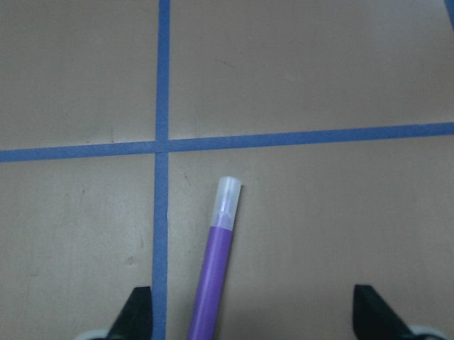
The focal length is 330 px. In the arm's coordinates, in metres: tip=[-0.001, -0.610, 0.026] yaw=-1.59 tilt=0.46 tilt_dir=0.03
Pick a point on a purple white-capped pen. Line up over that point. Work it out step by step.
Purple white-capped pen: at (216, 251)
Where the gripper would land: (251, 289)
Offset right in the picture ≈ -0.020 m
Offset up in the picture ≈ 0.022 m
Picture right, in the arm's axes = (cos(yaw), sin(yaw)) = (cos(-1.59), sin(-1.59)) = (-0.019, -1.000)
Picture up, in the arm's axes = (-sin(yaw), cos(yaw)) = (1.000, -0.019)
Move = offset right × picture right + offset up × picture up = -0.020 × (-0.019, -1.000) + 0.022 × (1.000, -0.019) = (0.022, 0.020) m
Goal = tip + move = (-0.001, -0.610) + (0.022, 0.020) = (0.021, -0.590) m
Length of the move = √(0.022² + 0.020²) = 0.030 m
Lined up to begin with (within 0.02 m)? 0.030 ≥ 0.02, so no
